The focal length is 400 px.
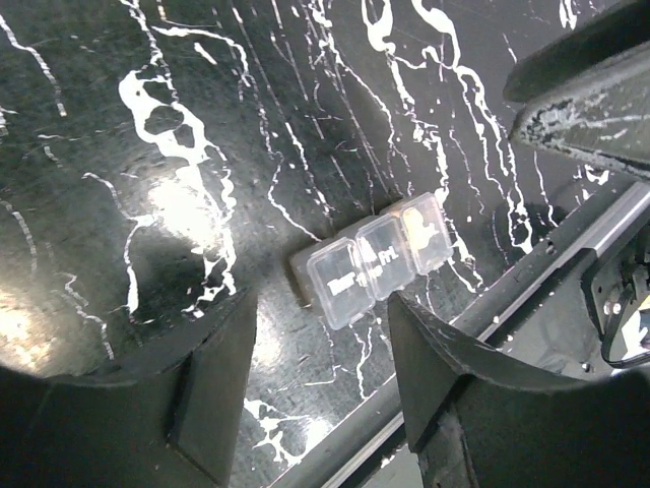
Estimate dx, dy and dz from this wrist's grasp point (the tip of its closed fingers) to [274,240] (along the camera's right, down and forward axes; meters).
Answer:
(-0.024, -0.023, 0.046)

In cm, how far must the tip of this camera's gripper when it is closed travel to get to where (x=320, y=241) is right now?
6.3

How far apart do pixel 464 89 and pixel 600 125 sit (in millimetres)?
155

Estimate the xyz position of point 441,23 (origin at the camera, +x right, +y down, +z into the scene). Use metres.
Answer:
(0.069, -0.135, 0.236)

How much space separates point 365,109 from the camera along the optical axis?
0.215m

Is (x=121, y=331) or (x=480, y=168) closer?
(x=121, y=331)

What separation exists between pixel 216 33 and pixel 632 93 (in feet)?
0.517

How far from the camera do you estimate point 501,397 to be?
0.056 m

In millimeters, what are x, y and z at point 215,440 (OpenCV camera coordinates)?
(-28, 49, 99)

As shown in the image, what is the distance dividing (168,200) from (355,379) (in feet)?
0.457

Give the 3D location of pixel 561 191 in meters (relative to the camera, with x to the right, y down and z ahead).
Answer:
(0.183, -0.044, 0.307)

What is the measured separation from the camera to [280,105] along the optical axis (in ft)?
0.629

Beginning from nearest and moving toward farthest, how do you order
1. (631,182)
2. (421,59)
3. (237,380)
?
(237,380), (421,59), (631,182)

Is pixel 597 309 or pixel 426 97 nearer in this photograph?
pixel 426 97

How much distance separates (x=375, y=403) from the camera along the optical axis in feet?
0.787

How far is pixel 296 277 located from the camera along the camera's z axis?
198 mm

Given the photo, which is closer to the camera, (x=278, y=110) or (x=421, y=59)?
(x=278, y=110)

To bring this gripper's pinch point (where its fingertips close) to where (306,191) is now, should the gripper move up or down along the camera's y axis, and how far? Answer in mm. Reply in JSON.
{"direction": "up", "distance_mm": 48}

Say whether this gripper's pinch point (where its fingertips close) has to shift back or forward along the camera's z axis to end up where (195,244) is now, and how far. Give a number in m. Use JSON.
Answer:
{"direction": "forward", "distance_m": 0.028}

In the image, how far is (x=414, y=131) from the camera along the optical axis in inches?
9.16

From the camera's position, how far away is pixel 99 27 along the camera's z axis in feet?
0.503

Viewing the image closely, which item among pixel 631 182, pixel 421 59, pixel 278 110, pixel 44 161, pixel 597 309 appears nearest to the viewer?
pixel 44 161

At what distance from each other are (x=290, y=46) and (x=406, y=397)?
16.6 cm

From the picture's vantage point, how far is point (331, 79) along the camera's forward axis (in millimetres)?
204

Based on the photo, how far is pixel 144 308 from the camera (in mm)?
169

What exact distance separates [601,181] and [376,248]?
25.8 cm
